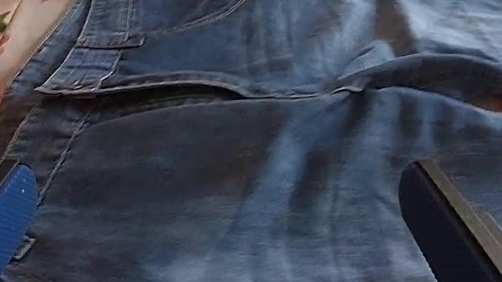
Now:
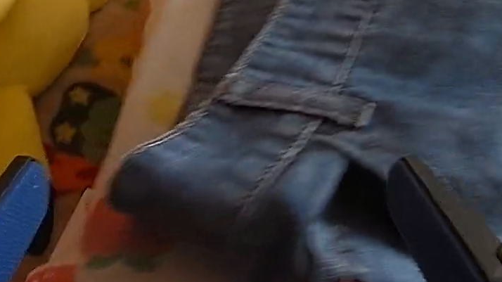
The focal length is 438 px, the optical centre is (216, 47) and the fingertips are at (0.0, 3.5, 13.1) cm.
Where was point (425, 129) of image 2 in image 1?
[68, 257]
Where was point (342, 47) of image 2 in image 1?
[39, 187]
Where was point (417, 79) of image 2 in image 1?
[95, 205]
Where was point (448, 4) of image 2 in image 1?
[141, 126]
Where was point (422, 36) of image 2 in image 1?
[106, 165]
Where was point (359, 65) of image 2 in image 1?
[45, 202]
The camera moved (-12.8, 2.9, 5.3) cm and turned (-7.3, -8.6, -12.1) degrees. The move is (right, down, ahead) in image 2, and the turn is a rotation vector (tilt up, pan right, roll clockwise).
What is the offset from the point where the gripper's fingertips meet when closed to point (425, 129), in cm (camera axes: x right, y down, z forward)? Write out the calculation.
In image 1: (68, 257)
Lens distortion: too large to triangulate
Depth by eye ≈ 14.3 cm
Right of the camera ≈ 7.6 cm
Down from the camera ≈ 3.0 cm
From the fingertips = (right, down, depth) − fingertips = (7.6, 3.0, 14.3) − (0.0, 3.5, 13.1) = (7.6, -0.5, 1.2) cm
Between the fingers? no
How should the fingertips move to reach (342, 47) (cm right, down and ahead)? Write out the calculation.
In image 1: (39, 187)
Lens distortion: too large to triangulate
Depth by eye ≈ 18.2 cm
Right of the camera ≈ 5.4 cm
Down from the camera ≈ 0.0 cm
From the fingertips = (right, down, depth) − fingertips = (5.4, 0.0, 18.2) − (0.0, 3.5, 13.1) = (5.4, -3.5, 5.1) cm
Between the fingers? no
